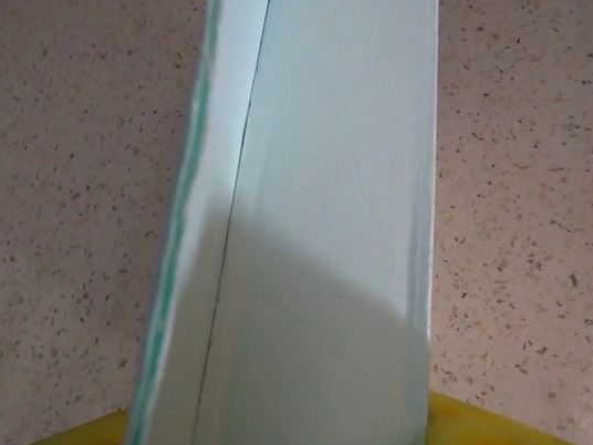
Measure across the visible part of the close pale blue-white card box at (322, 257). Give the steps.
Actual span ≈ 4.6 cm
Endpoints: (164, 252), (431, 261)
Span in pixels = √((431 − 164)² + (261 − 252)²) = 267 px
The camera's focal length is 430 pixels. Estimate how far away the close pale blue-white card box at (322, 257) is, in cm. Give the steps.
Depth = focal length × actual span ÷ span in pixels = 430 × 4.6 ÷ 267 = 7.4 cm
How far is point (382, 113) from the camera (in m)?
0.09
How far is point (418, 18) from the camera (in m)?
0.09
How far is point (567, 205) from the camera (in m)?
0.19
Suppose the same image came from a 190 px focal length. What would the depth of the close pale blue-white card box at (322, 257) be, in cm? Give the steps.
Depth = focal length × actual span ÷ span in pixels = 190 × 4.6 ÷ 267 = 3.3 cm
